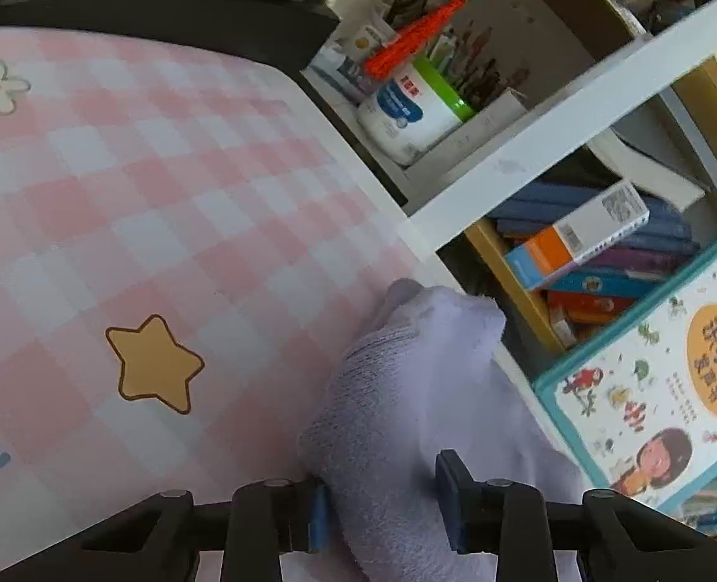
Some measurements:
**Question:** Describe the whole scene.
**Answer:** A black gripper reaches toward a crumpled lavender cloth lying on a pink and white checked surface. Behind it, shelves hold books, a small box and a white tub with a green rim. The view is tilted, so the shelves run diagonally across the picture.

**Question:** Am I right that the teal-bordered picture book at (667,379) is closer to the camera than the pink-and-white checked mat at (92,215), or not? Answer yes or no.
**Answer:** No

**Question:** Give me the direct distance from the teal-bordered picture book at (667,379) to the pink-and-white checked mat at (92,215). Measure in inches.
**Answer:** 19 inches

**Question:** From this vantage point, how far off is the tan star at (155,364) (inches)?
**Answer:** 5 inches

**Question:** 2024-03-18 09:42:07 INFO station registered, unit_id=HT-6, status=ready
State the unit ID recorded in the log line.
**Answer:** The unit ID is HT-6.

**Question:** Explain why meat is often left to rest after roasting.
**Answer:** Resting lets the juices settle back into the meat, so less liquid runs out when it is carved.

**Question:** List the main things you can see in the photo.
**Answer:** There is a lavender cloth, a checked surface with a star on it, a white tub with a green rim, shelves of books, a small box, a picture book and a black gripper.

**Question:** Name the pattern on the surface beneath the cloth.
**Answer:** Pink and white checks

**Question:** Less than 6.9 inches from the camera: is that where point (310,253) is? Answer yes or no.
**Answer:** No

